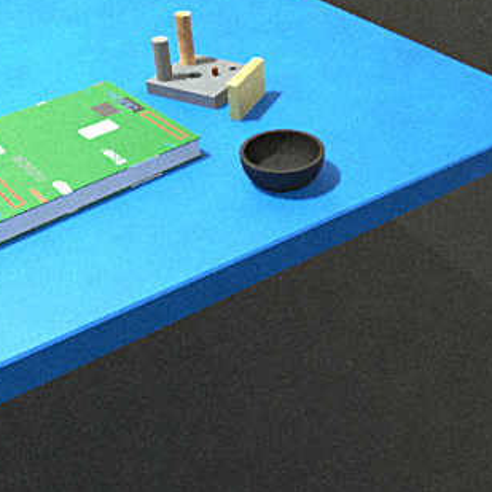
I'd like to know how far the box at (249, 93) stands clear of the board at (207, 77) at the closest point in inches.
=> 0.6 in.
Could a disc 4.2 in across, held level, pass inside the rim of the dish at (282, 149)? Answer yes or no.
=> No.
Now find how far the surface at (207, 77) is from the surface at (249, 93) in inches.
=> 2.4 in.
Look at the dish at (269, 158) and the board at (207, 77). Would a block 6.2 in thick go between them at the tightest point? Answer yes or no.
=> No.
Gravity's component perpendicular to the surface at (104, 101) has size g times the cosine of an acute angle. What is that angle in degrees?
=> 0 deg.
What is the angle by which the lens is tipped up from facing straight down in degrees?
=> 52 deg.
